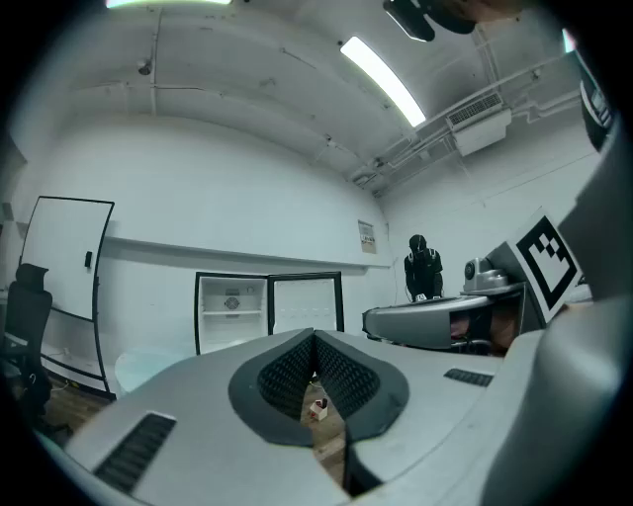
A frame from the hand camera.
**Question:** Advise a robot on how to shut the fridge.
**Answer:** Push the open door gently until it closes.

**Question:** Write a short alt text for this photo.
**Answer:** A wide fisheye view past a gripper's dark fingers into a white-walled room with a whiteboard and an open fridge.

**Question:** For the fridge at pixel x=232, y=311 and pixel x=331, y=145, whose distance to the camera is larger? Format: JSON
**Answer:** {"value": "pixel x=331, y=145"}

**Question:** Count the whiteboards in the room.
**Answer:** One

